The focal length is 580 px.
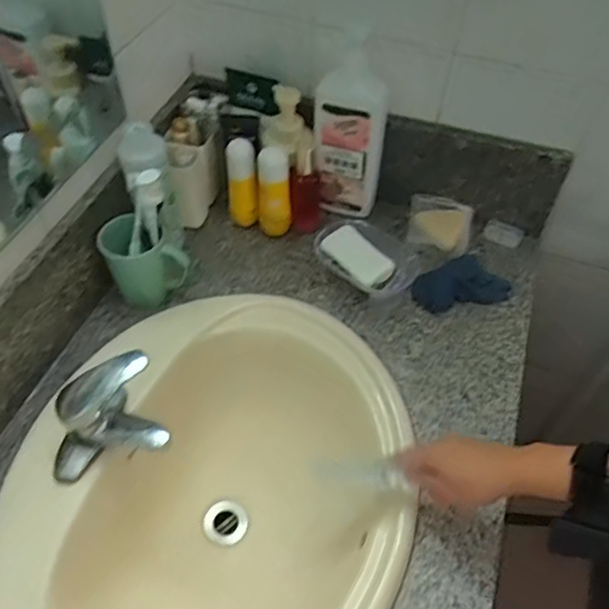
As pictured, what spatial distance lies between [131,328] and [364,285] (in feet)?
1.065

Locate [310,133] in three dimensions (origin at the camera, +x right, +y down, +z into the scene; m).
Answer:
(0.008, -0.246, 0.830)

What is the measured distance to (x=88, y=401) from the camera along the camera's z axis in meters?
0.677

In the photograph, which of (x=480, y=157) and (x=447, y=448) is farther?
(x=480, y=157)

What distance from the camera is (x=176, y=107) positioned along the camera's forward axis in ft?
2.812

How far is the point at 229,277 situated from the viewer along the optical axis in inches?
33.37

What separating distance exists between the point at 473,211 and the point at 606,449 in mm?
483

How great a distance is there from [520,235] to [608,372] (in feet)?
1.250

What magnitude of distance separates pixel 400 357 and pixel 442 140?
0.321 meters

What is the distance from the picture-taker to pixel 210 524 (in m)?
0.772

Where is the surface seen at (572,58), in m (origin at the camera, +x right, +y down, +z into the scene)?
(0.286, -0.263, 0.617)

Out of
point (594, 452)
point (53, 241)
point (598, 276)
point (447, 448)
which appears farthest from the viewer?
point (598, 276)

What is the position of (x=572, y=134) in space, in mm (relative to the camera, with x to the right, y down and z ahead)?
(374, -238, 810)

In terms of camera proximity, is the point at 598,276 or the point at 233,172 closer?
the point at 233,172

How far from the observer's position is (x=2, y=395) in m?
0.683

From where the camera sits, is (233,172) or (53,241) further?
(233,172)

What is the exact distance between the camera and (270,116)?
828 millimetres

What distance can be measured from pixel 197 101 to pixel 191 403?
44.5cm

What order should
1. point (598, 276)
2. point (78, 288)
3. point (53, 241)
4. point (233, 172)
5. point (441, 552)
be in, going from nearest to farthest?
point (441, 552), point (53, 241), point (78, 288), point (233, 172), point (598, 276)

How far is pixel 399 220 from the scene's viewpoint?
0.914 m

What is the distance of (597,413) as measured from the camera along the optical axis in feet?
3.852

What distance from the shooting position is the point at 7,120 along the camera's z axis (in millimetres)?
1049

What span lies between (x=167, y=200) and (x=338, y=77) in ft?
0.945
